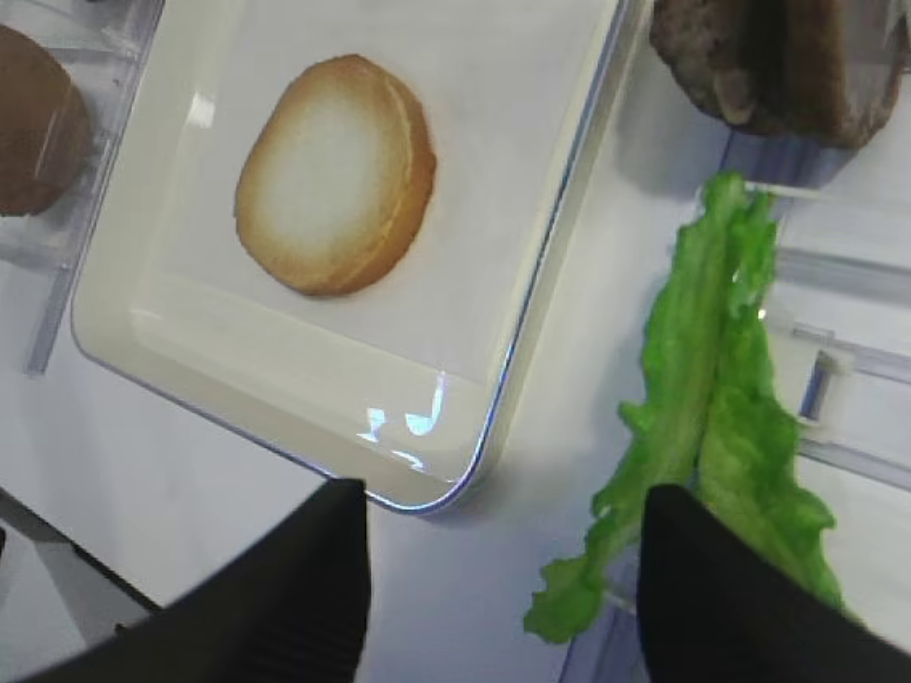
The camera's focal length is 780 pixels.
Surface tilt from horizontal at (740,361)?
49 deg
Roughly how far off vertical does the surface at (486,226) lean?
89 deg
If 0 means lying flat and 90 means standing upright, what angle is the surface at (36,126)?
78 deg
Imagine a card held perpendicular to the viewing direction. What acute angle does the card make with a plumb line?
53 deg
